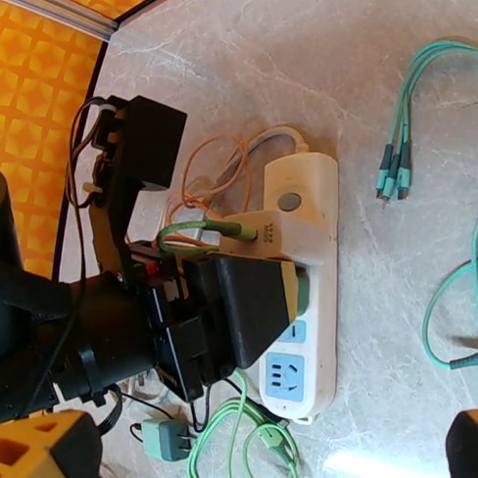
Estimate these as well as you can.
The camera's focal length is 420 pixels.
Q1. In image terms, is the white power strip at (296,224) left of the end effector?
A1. no

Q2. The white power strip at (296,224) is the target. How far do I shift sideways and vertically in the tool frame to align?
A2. right by 1.2 centimetres; down by 3.8 centimetres

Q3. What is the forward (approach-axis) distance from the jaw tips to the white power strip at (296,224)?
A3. 17.6 centimetres

